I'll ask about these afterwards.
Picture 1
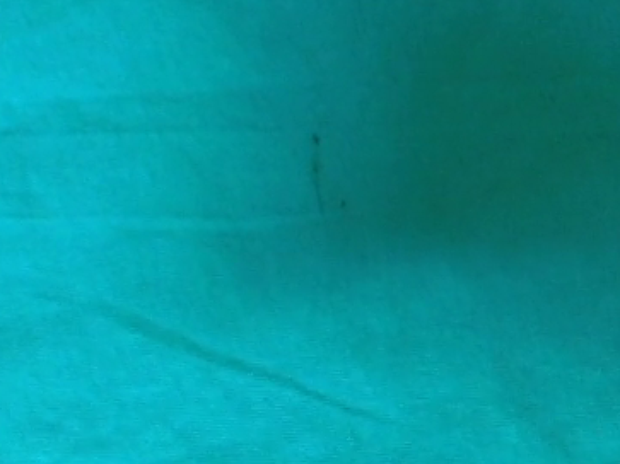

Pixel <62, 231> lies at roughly 160 mm from the camera.
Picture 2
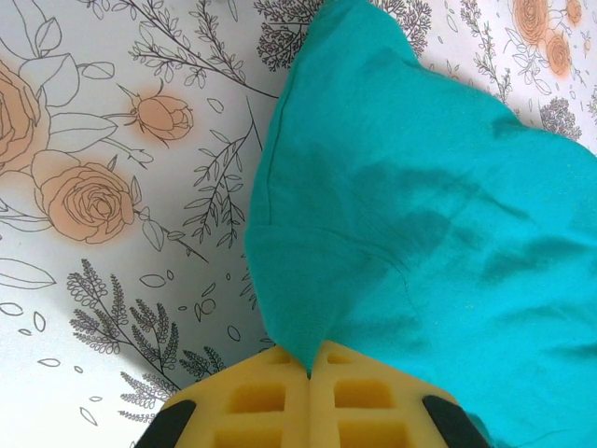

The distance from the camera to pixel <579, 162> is 252 mm.
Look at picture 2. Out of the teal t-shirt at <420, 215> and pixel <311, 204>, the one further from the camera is the teal t-shirt at <420, 215>.
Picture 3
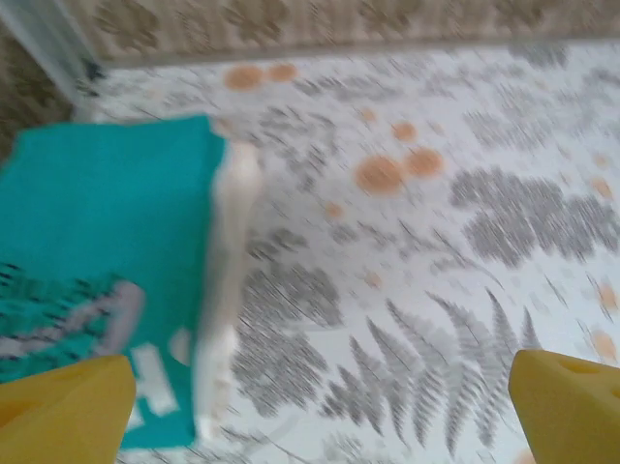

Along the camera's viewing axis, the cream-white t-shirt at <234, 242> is 273 mm out.
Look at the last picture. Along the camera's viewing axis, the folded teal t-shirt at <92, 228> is 220 mm out.
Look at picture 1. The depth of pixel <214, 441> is 149 mm.
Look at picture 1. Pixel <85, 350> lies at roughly 160 mm from the camera.
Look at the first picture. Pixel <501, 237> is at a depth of 123 mm.
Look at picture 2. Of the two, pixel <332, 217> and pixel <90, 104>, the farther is pixel <332, 217>.
